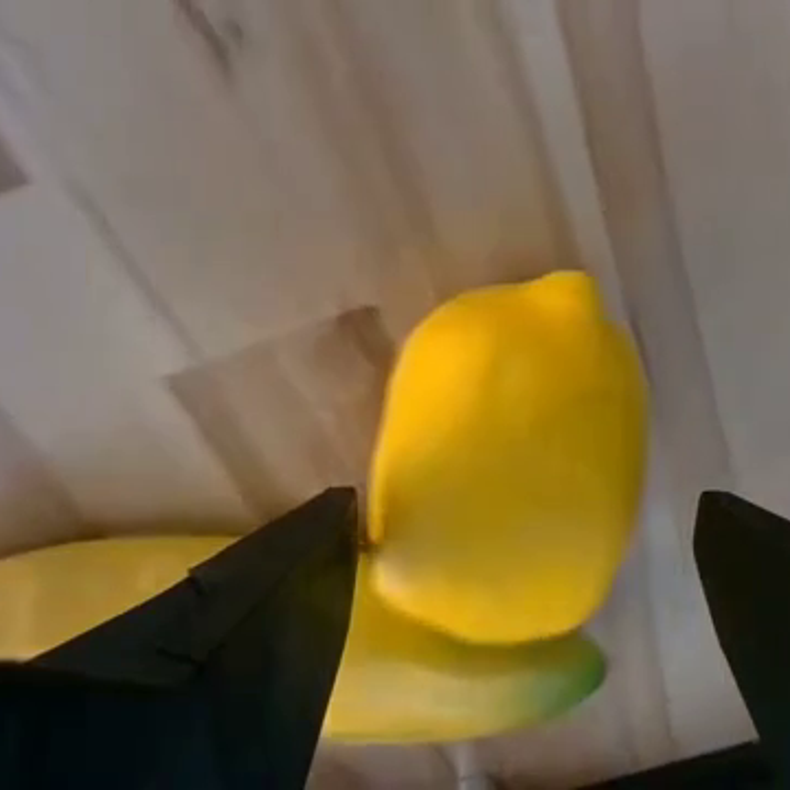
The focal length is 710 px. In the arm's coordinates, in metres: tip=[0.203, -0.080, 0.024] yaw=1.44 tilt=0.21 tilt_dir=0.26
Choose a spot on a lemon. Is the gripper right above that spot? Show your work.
Lemon: pixel (505, 483)
Where the gripper would land: (538, 510)
Gap right in the image ≈ -0.005 m
Gap up in the image ≈ 0.004 m
Image right, in the arm's axes = (cos(yaw), sin(yaw)) = (cos(1.44), sin(1.44)) = (0.130, 0.991)
Image up, in the arm's axes = (-sin(yaw), cos(yaw)) = (-0.991, 0.130)
Move = gap right × image right + gap up × image up = -0.005 × (0.130, 0.991) + 0.004 × (-0.991, 0.130) = (-0.005, -0.004) m
Goal = tip + move = (0.203, -0.080) + (-0.005, -0.004) = (0.198, -0.084) m
Length of the move = √((-0.005)² + (-0.004)²) = 0.006 m
Lined up (within 0.02 m)? 0.006 < 0.02, so yes
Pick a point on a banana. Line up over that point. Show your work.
Banana: pixel (77, 604)
Where the gripper would land: (538, 510)
Gap right in the image ≈ -0.085 m
Gap up in the image ≈ -0.029 m
Image right, in the arm's axes = (cos(yaw), sin(yaw)) = (cos(1.44), sin(1.44)) = (0.130, 0.991)
Image up, in the arm's axes = (-sin(yaw), cos(yaw)) = (-0.991, 0.130)
Move = gap right × image right + gap up × image up = -0.085 × (0.130, 0.991) + (-0.029) × (-0.991, 0.130) = (0.018, -0.088) m
Goal = tip + move = (0.203, -0.080) + (0.018, -0.088) = (0.221, -0.168) m
Length of the move = √(0.018² + (-0.088)²) = 0.090 m
Lined up before moving (within 0.02 m)? 0.090 ≥ 0.02, so no
